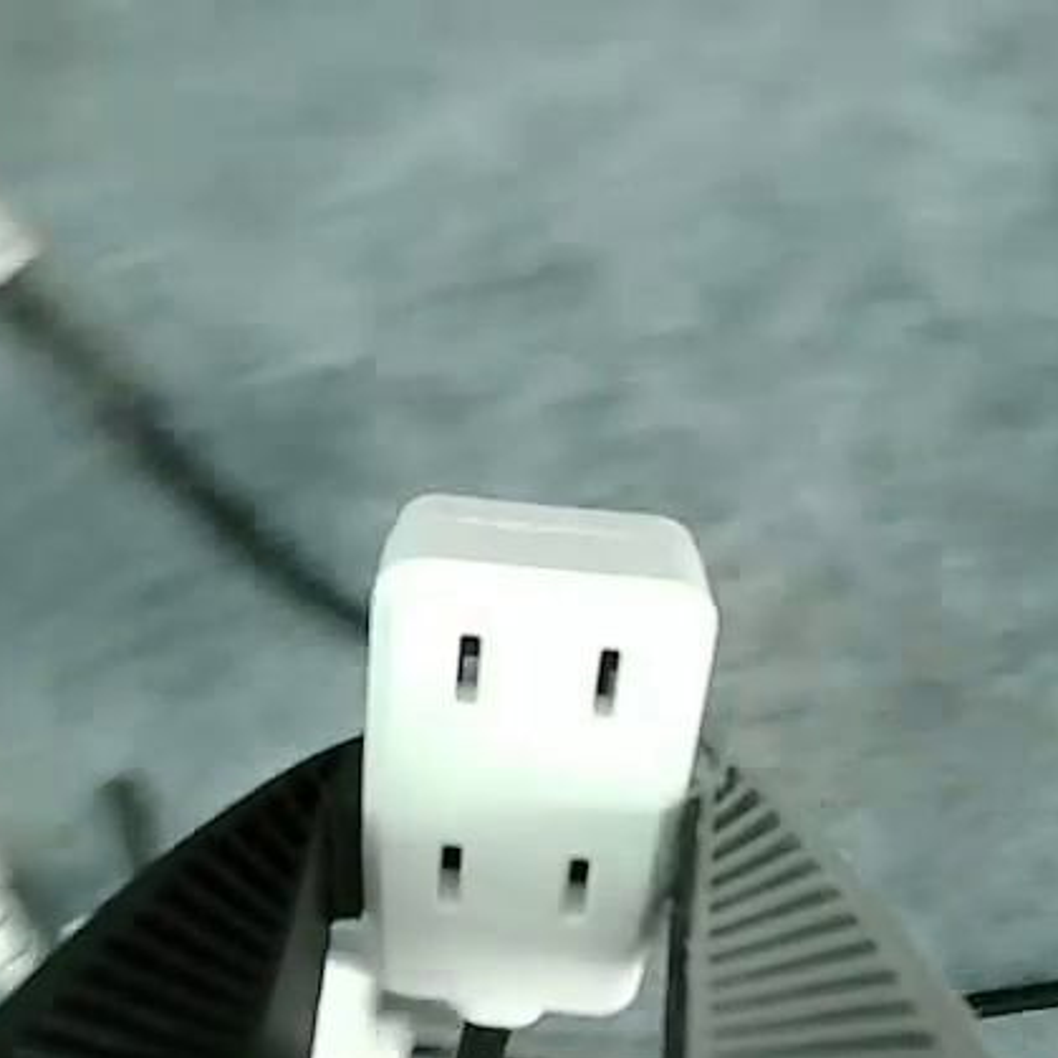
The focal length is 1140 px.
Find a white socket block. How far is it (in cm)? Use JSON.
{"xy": [544, 637], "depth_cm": 10.2}
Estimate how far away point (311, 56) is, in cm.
13.1
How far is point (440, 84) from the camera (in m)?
0.132
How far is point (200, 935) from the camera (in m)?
0.097
